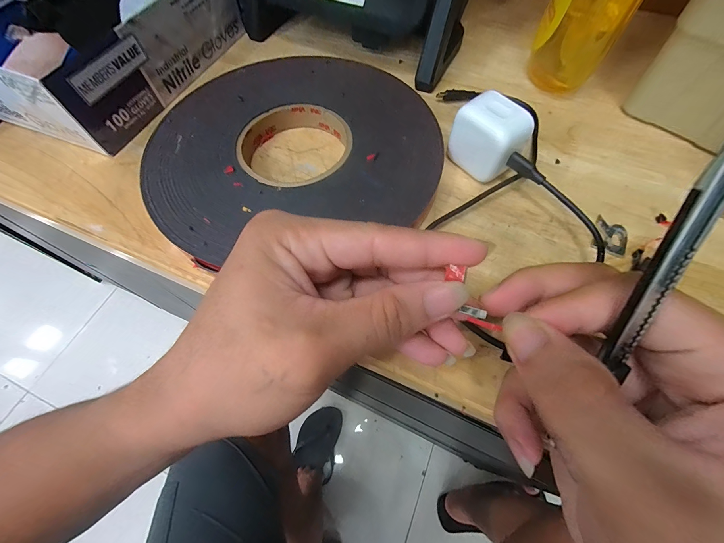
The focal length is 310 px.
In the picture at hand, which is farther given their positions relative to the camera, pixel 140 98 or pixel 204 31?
pixel 204 31

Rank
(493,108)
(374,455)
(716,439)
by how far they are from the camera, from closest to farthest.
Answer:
(716,439) < (493,108) < (374,455)

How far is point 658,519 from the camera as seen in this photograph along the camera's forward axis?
3.02 inches

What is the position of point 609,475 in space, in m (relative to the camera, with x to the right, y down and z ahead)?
(0.067, 0.055, 0.083)

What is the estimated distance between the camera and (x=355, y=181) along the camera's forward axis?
20.3cm

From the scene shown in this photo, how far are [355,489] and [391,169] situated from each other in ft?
3.002

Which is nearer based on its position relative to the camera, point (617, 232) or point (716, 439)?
point (716, 439)

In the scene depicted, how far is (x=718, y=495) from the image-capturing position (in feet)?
0.254

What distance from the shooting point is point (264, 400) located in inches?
4.22

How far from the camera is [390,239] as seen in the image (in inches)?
4.84

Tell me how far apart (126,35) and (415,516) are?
1.045 metres

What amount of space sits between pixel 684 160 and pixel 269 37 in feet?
1.257

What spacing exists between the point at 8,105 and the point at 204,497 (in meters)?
0.481

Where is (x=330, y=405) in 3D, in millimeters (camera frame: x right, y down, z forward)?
(-97, 410, 937)

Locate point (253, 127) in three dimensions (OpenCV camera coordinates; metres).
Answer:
(-0.082, -0.109, 0.233)

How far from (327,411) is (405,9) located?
94.4 centimetres

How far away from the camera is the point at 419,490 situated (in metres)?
0.833

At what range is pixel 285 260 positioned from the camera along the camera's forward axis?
121mm

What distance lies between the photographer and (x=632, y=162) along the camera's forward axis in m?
0.234

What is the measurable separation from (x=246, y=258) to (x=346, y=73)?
211 millimetres

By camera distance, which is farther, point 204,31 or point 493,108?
point 204,31

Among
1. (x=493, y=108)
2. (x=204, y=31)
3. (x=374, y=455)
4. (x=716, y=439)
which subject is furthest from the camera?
(x=374, y=455)

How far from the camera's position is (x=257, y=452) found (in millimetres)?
495
